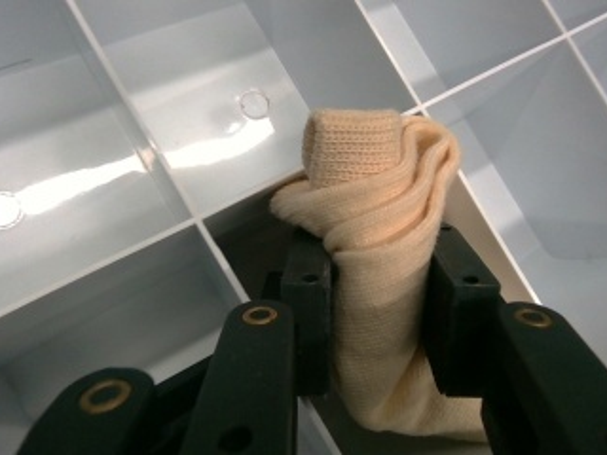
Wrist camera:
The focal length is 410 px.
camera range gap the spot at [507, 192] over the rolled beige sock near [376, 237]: 8.9cm
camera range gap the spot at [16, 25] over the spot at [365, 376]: 4.1cm
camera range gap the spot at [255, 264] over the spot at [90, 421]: 7.5cm
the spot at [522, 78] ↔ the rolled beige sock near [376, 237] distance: 10.2cm
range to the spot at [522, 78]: 13.8cm
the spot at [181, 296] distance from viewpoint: 13.2cm
